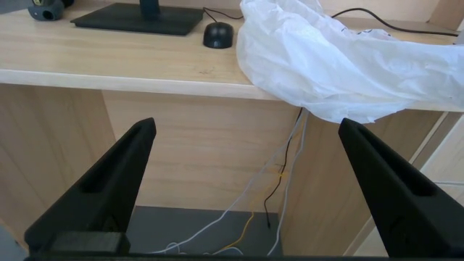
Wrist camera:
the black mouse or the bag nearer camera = bag
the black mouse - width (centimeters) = 5.0
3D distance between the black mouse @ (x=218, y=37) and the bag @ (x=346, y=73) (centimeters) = 24.0
